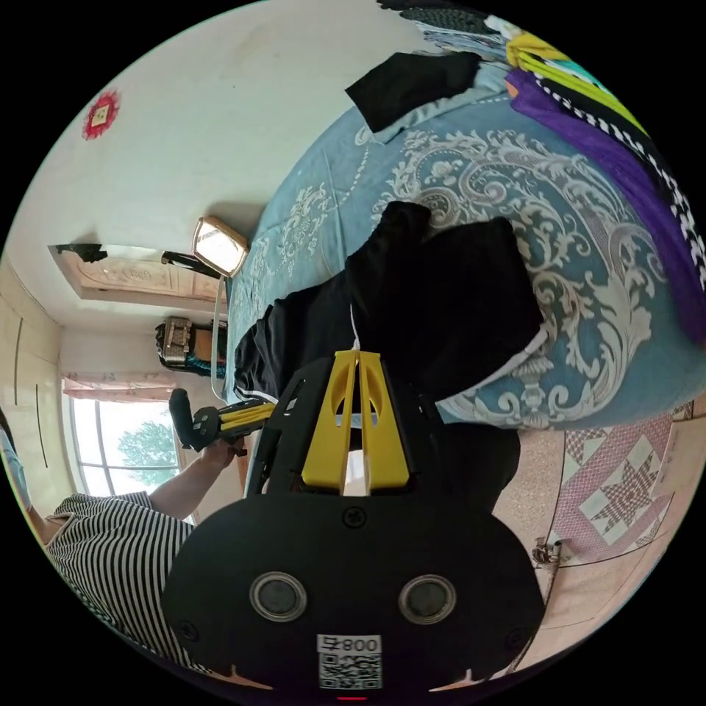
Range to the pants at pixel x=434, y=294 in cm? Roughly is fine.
23 centimeters
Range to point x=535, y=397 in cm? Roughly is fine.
16 centimeters
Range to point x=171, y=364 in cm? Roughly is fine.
214 centimeters
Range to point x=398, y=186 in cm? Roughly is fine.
31 centimeters
